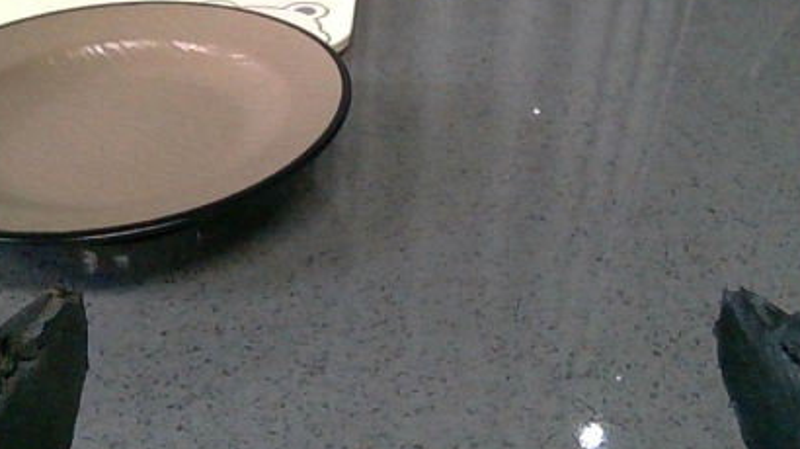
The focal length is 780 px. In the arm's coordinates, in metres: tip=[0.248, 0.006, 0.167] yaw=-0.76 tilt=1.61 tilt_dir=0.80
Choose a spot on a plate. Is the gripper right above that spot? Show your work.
Plate: pixel (112, 122)
Spot straight below the gripper: below the picture
Offset right in the picture ≈ -0.117 m
Offset up in the picture ≈ 0.276 m
Picture right, in the arm's axes = (cos(yaw), sin(yaw)) = (cos(-0.76), sin(-0.76)) = (0.725, -0.689)
Picture up, in the arm's axes = (-sin(yaw), cos(yaw)) = (0.689, 0.725)
Move = offset right × picture right + offset up × picture up = -0.117 × (0.725, -0.689) + 0.276 × (0.689, 0.725) = (0.105, 0.281) m
Goal = tip + move = (0.248, 0.006) + (0.105, 0.281) = (0.353, 0.287) m
Distance to move = √(0.105² + 0.281²) = 0.300 m
Lined up (within 0.02 m)? 0.300 ≥ 0.02, so no
